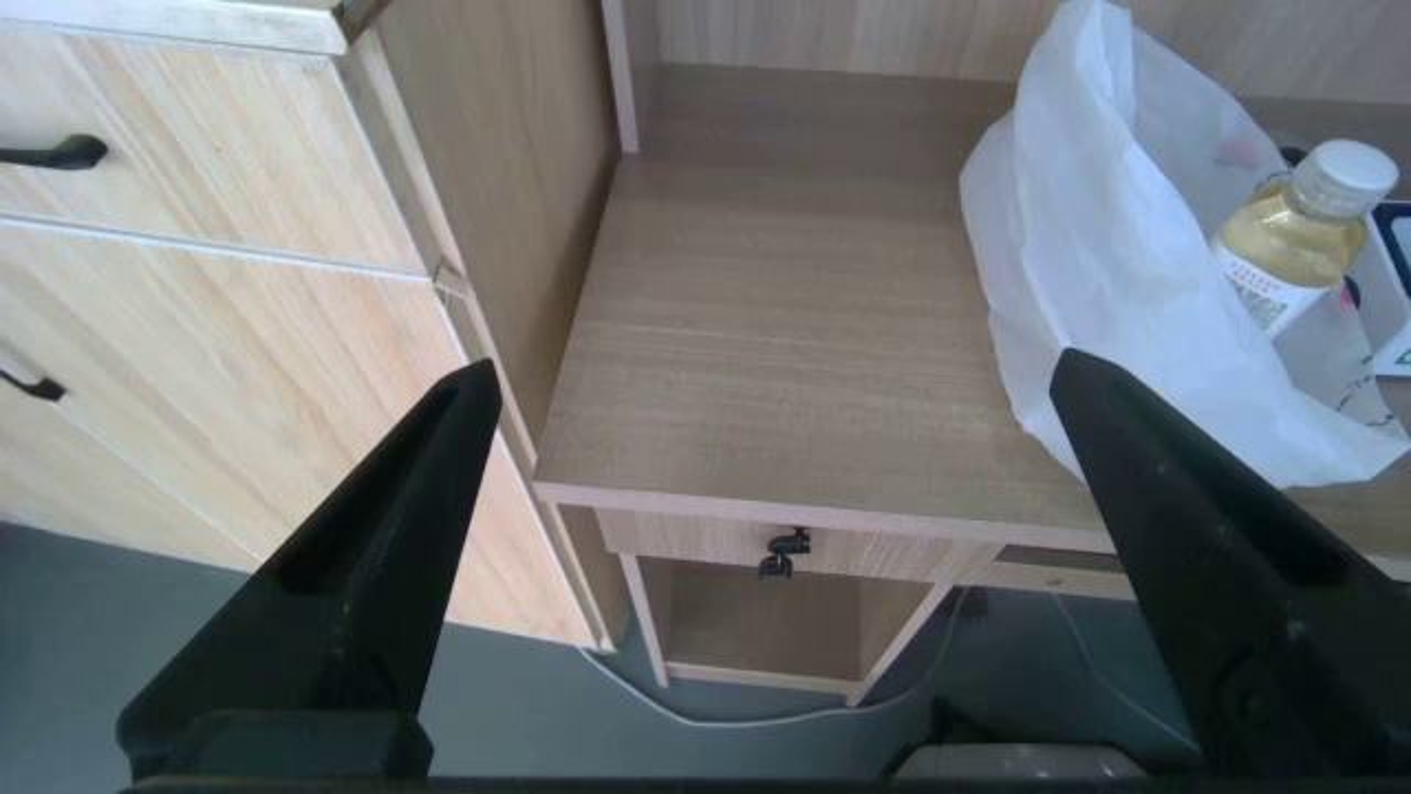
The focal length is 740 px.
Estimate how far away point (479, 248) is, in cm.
42.7
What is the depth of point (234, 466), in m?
0.68
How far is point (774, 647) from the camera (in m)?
0.96
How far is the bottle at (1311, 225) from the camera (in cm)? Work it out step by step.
True size ≈ 5.5 cm
Opposite edges: (1279, 184), (1346, 269)
Apparent size = √((1346 − 1279)² + (269 − 184)²) = 108 px
Depth = focal length × true size / apparent size = 740 × 5.5 / 108 = 37.7 cm
